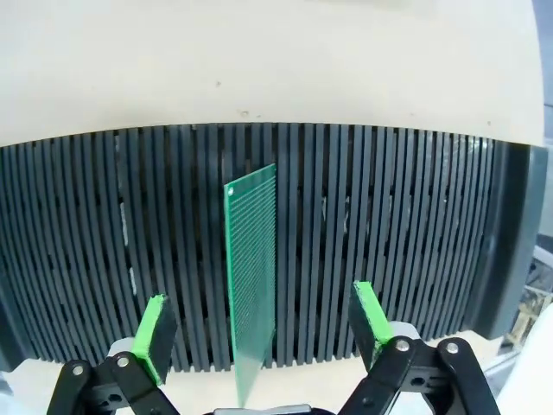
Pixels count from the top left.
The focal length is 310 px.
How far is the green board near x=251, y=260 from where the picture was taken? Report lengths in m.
0.155 metres.
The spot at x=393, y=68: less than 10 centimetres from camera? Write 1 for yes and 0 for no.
0
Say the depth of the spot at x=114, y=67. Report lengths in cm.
17.1 centimetres.
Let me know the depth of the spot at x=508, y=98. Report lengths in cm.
21.5 centimetres.
